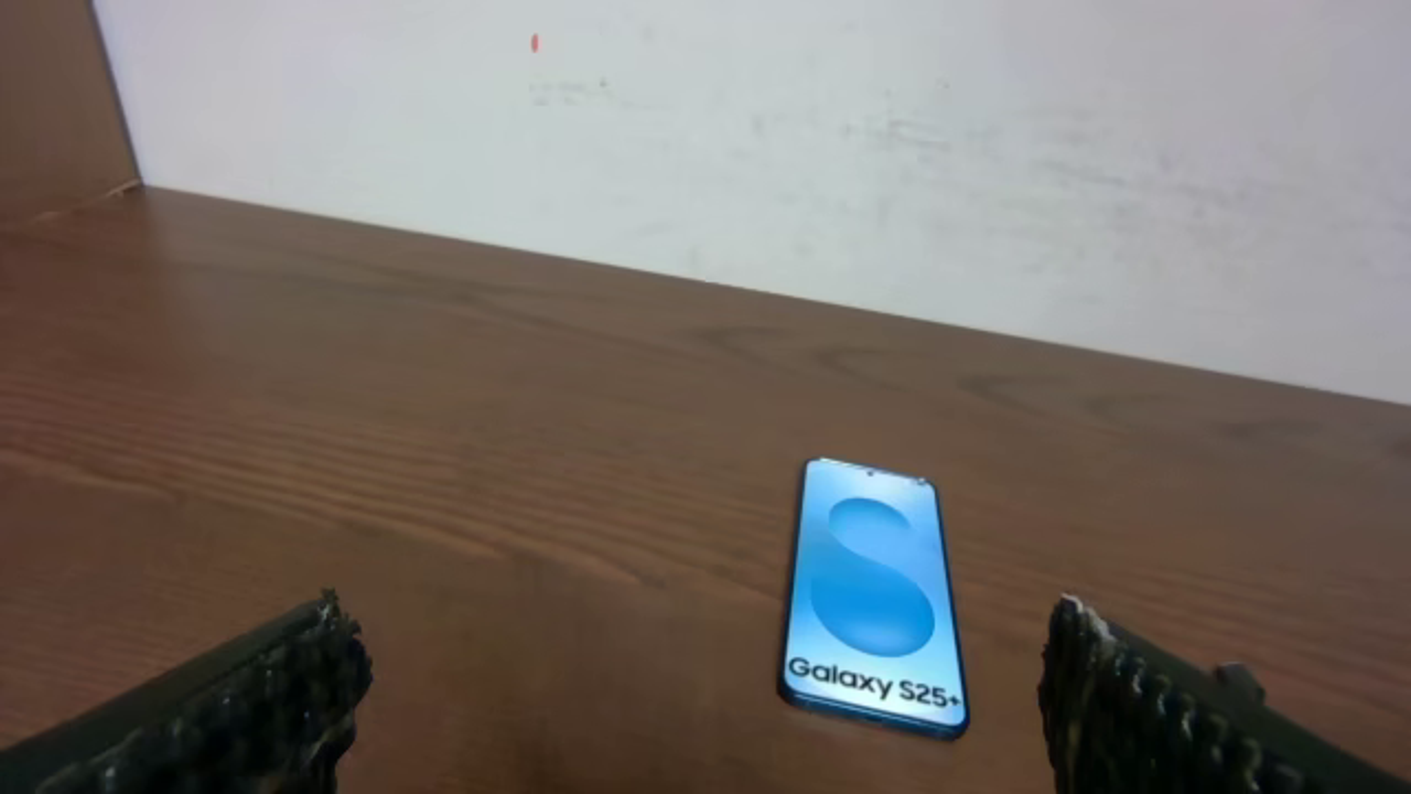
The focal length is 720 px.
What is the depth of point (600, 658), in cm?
28.3
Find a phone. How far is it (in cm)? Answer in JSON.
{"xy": [869, 660], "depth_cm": 29.5}
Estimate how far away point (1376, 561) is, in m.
0.411
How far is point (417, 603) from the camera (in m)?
0.294
